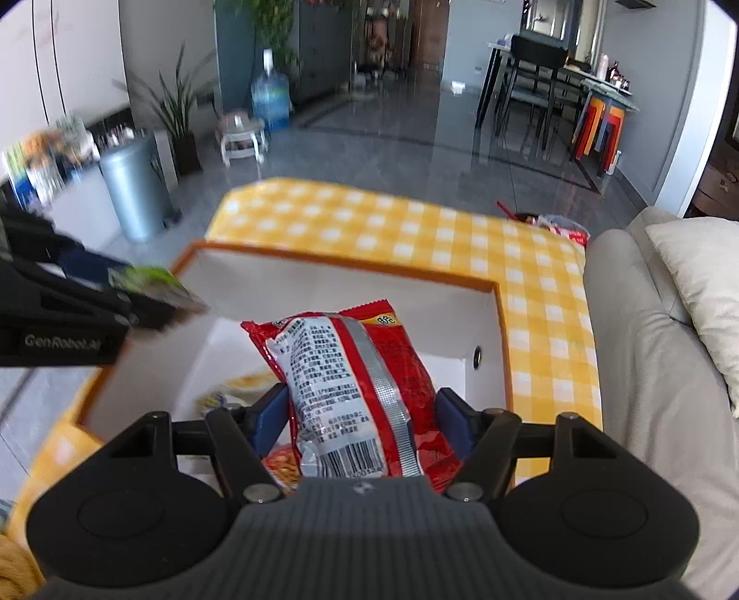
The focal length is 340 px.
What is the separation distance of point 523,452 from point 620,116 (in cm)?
273.0

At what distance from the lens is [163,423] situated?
77 mm

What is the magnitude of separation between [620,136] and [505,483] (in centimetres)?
303.3

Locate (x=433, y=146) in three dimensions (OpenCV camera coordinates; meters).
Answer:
(0.434, -1.049, 1.995)

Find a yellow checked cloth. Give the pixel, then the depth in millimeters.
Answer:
(416,222), 549 millimeters

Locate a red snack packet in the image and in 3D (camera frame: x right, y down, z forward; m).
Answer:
(351, 383), at (-0.005, 0.027, 0.129)

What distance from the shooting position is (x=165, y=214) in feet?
3.96

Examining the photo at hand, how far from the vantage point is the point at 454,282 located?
28.7 cm

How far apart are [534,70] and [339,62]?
1785 mm

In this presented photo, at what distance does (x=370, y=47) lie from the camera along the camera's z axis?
12.150ft

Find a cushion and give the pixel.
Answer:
(707, 286)

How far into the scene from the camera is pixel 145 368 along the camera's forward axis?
0.26 metres

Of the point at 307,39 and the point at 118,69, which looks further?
the point at 307,39

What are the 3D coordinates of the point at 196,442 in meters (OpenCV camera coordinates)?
(-0.045, 0.035, 0.080)

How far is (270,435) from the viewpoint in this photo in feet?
0.35

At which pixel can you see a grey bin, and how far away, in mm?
(134,189), 1032 mm

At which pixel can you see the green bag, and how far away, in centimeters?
(157, 284), 17.4 centimeters

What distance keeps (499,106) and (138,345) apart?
302.5 cm

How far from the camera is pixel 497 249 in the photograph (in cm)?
51.1

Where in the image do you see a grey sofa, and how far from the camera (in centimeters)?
(647, 369), 41.5 centimeters

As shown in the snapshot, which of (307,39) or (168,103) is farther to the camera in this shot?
(307,39)

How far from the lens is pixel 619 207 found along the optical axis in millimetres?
1700

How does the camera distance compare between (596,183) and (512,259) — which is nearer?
(512,259)
